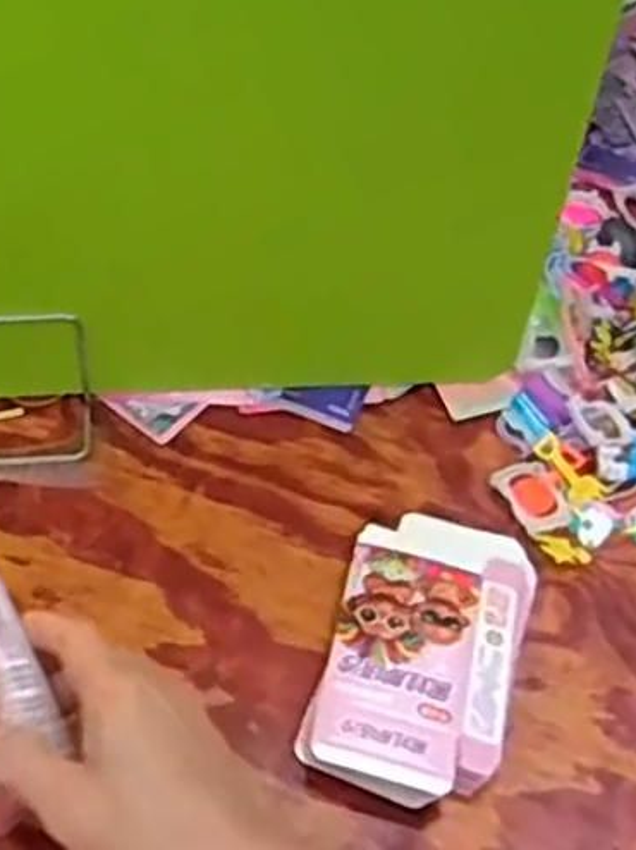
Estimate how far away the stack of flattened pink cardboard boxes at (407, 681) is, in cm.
54.6
